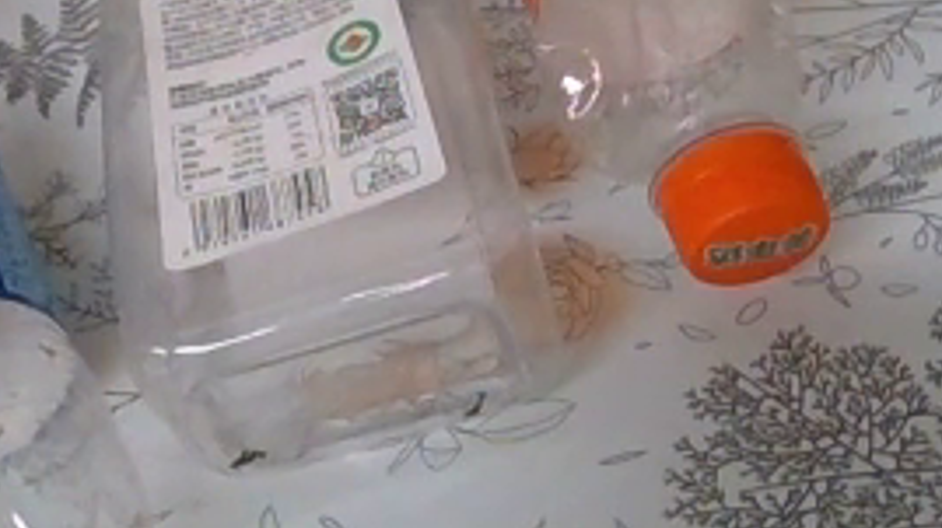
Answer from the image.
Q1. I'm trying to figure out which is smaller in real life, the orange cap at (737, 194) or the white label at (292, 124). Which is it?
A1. orange cap

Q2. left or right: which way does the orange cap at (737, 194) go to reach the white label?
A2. left

